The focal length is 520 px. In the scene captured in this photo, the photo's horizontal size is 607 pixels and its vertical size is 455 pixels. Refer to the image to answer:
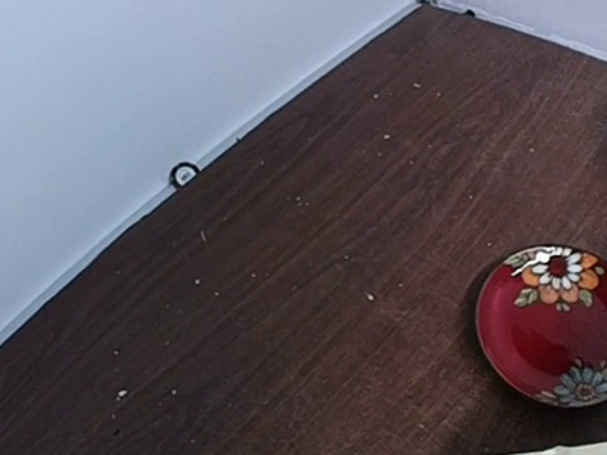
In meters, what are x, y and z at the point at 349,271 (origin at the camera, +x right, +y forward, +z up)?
(0.045, 0.497, -0.042)

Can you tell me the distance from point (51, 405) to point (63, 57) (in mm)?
360

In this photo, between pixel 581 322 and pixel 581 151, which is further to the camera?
pixel 581 151

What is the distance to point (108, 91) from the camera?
1.769 feet

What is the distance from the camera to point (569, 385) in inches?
14.57

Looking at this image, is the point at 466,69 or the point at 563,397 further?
the point at 466,69

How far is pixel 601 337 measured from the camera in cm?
39.0

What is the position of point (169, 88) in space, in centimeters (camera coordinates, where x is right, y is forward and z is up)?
(-15.9, 59.6, 16.9)

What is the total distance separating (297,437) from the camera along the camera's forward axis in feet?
1.30

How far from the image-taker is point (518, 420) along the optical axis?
14.54 inches

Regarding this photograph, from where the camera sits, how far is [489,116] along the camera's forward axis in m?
0.61

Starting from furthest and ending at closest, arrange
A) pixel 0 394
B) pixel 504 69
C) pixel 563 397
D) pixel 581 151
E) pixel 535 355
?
pixel 504 69
pixel 581 151
pixel 0 394
pixel 535 355
pixel 563 397

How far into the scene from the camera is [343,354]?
1.443 feet

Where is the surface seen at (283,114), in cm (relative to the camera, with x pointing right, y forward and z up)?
(-2.6, 68.4, 15.1)

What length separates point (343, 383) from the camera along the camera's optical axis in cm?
42.2

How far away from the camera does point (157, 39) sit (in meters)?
0.56

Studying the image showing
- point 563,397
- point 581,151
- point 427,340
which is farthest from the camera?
point 581,151

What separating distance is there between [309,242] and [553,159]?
0.965 ft

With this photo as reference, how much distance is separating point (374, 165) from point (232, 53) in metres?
0.24

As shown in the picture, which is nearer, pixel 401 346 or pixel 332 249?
pixel 401 346

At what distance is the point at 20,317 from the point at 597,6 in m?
0.91

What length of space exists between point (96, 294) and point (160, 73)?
0.27 meters

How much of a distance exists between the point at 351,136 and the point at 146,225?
27.0 centimetres
